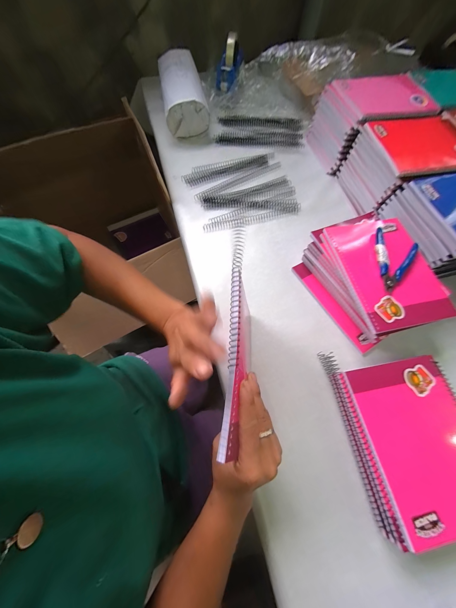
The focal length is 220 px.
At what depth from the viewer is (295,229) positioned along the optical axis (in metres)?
0.486

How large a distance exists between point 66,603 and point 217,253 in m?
0.455

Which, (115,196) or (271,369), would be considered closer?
(271,369)

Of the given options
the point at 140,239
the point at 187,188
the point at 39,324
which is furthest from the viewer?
the point at 140,239

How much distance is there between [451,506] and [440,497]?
0.49 inches

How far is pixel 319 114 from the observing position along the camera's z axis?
0.559 metres

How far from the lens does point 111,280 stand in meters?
0.301

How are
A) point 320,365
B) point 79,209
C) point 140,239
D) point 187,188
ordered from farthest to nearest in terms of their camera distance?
point 140,239 → point 79,209 → point 187,188 → point 320,365

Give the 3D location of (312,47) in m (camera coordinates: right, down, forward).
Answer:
(0.204, -0.620, 0.541)

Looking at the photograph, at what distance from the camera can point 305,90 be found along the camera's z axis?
59.3cm

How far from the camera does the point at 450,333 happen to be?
40.6 centimetres

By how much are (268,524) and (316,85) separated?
92.8 centimetres

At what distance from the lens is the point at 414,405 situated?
312 mm

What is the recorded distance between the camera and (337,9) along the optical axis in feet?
2.484

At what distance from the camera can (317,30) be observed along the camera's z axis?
0.799 meters

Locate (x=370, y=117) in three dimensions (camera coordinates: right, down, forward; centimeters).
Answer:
(29.0, -38.0, 45.5)

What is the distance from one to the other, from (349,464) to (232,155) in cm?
66.9

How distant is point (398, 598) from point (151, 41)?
1224mm

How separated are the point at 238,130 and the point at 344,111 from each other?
265mm

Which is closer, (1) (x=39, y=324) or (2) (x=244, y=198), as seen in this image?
(1) (x=39, y=324)

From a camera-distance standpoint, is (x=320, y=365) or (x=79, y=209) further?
(x=79, y=209)

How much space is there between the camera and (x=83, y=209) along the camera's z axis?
27.97 inches

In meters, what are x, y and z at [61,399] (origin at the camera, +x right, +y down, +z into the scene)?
(-0.151, 0.087, 0.202)
